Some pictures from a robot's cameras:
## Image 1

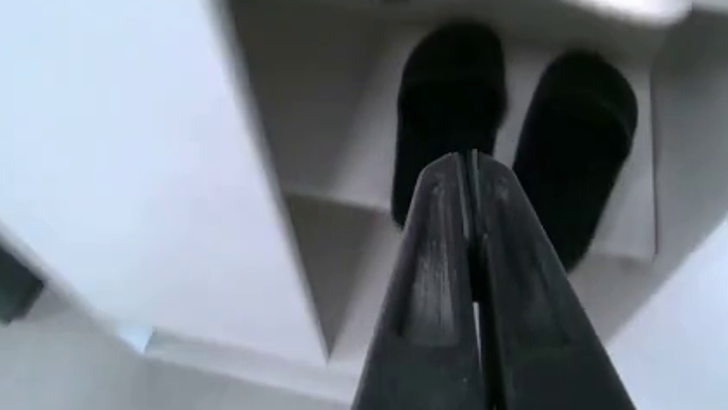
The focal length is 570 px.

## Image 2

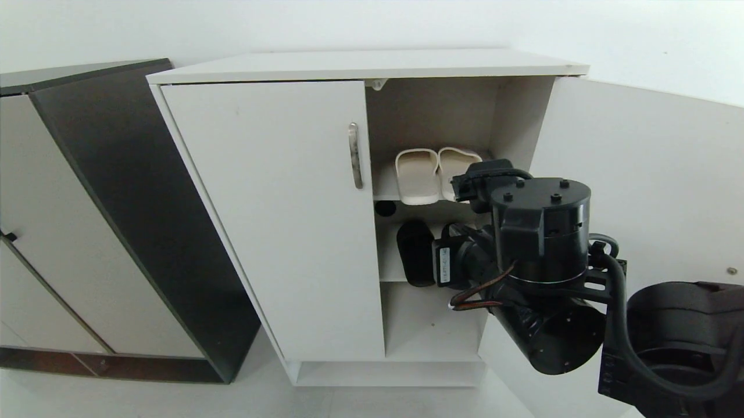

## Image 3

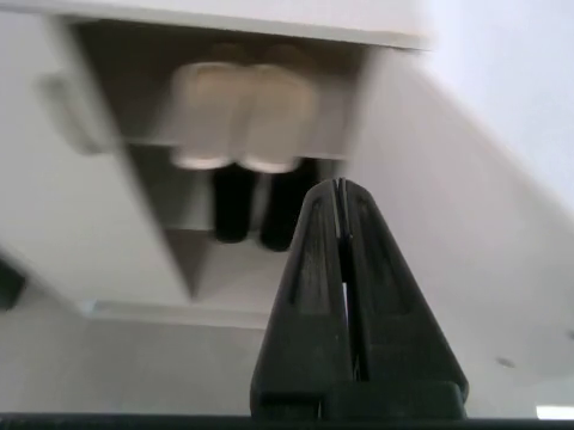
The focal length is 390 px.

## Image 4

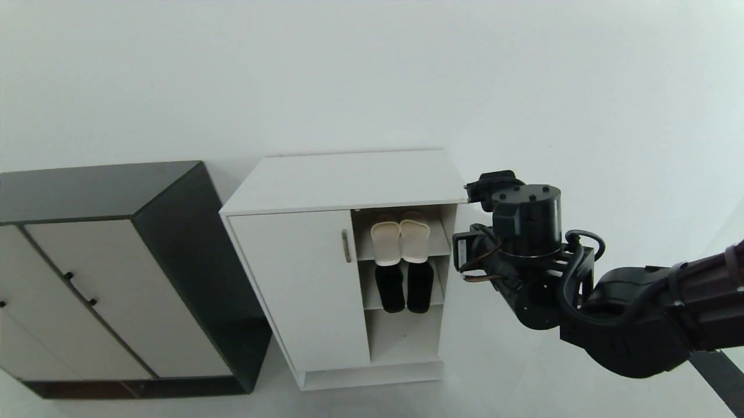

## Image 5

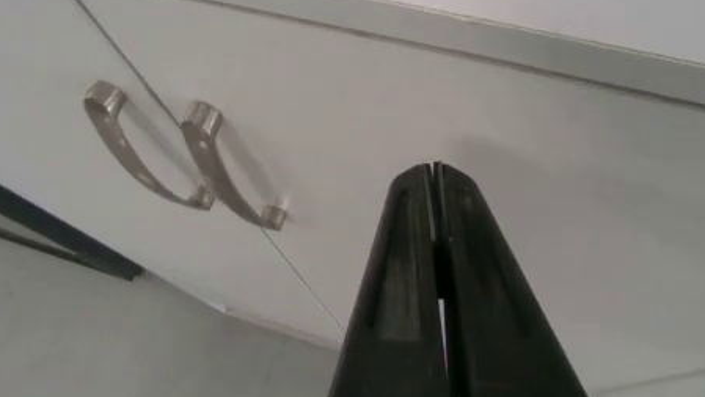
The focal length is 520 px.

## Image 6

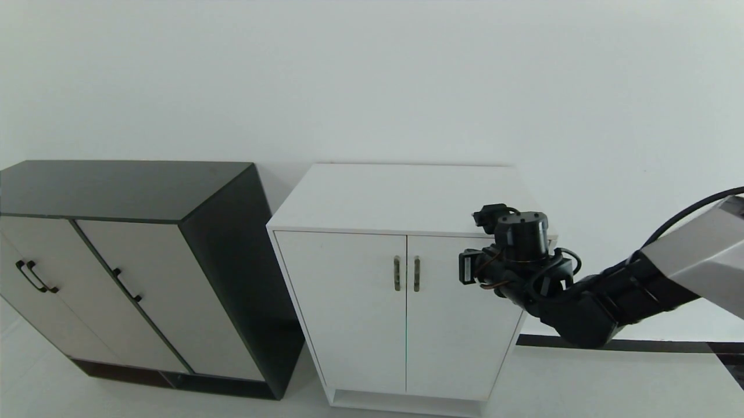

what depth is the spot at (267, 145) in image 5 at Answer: 301mm.
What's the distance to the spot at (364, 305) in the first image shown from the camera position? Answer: 651mm.
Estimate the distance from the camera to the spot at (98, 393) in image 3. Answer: 892mm.
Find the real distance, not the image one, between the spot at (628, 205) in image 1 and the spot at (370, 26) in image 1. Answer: 273mm.
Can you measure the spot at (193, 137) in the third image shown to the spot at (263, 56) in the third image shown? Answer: 165mm.
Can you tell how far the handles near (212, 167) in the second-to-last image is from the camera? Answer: 310mm.
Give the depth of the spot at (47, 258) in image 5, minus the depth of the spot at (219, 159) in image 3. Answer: 513mm.
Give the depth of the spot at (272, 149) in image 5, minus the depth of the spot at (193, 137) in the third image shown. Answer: -213mm.
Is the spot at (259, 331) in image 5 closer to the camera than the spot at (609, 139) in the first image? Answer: No.
